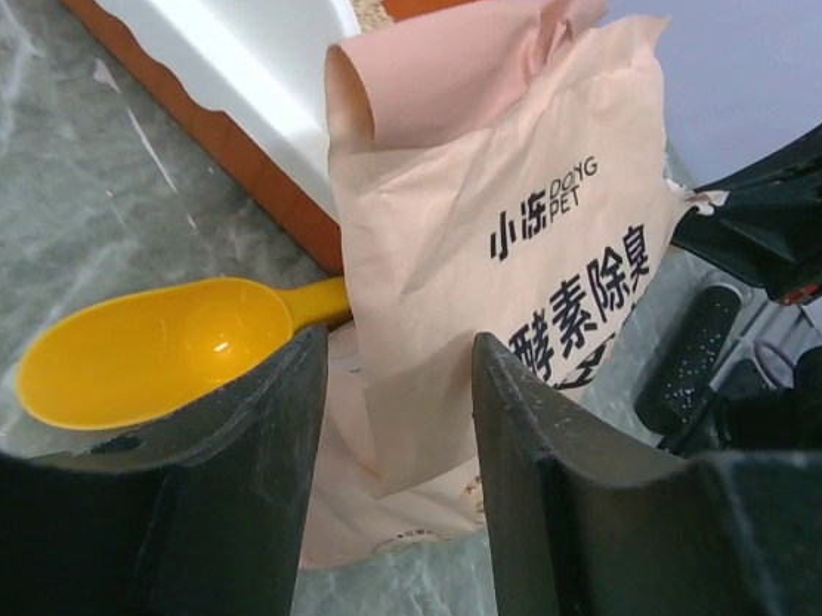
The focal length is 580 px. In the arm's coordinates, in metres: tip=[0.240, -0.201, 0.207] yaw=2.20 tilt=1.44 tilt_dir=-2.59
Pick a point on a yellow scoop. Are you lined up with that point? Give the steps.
Yellow scoop: at (145, 352)
Where the gripper would land if lowered vertically: (399, 342)
Offset right in the image: about -0.045 m
Offset up in the image: about 0.042 m
Image right, in the arm's axes = (cos(yaw), sin(yaw)) = (cos(2.20), sin(2.20)) = (-0.589, 0.808)
Image up, in the arm's axes = (-sin(yaw), cos(yaw)) = (-0.808, -0.589)
Move = offset right * image right + offset up * image up = -0.045 * (-0.589, 0.808) + 0.042 * (-0.808, -0.589) = (-0.007, -0.061) m
Goal = tip + move = (0.240, -0.201) + (-0.007, -0.061) = (0.233, -0.262) m
Length of the move = sqrt((-0.007)^2 + (-0.061)^2) = 0.061 m
Lined up (within 0.02 m)? 0.061 >= 0.02, so no
